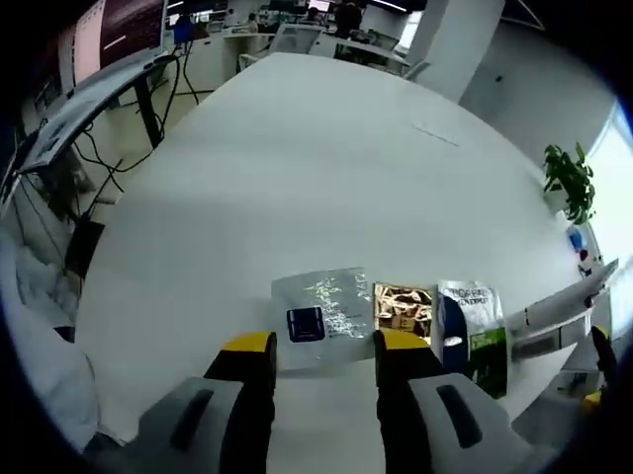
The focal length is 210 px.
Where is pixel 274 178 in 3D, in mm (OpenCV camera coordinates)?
(-52, -66, 226)

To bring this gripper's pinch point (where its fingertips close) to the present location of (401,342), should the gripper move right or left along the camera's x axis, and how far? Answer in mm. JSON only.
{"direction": "right", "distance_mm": 41}

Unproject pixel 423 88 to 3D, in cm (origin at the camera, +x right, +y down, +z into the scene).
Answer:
(48.4, -70.0, 71.2)

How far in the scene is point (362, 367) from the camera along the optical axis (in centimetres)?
14.2

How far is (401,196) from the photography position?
0.25m

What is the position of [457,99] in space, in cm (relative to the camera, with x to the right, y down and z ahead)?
(189.7, -191.6, 196.6)

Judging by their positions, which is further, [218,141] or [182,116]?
[182,116]

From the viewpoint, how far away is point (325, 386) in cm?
13.1

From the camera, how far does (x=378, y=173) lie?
0.862ft

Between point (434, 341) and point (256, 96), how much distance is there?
486 mm

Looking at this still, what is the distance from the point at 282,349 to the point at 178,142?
311 millimetres

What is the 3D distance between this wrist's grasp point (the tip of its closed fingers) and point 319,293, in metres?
0.02

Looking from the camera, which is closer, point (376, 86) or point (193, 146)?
point (193, 146)

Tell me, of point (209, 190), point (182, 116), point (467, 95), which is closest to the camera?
point (209, 190)

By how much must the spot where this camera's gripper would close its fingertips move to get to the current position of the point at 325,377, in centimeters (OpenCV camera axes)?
(0.6, 5.7, 1.0)

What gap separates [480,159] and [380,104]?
11.80 inches

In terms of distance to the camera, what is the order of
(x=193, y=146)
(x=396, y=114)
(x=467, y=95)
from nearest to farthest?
(x=193, y=146), (x=396, y=114), (x=467, y=95)

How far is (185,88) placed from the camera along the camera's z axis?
64.80 inches

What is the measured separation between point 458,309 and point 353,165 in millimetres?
216

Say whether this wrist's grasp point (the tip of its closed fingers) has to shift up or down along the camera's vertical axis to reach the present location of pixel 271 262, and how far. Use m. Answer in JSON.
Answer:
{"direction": "up", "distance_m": 0.029}

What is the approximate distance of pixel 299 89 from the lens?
1.258ft

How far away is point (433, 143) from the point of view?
0.36 meters

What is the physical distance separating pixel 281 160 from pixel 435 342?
0.866 ft

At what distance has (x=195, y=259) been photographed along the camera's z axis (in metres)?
0.16

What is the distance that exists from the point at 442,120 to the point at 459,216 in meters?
0.42

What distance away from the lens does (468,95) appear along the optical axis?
7.028ft

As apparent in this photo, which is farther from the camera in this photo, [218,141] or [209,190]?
[218,141]
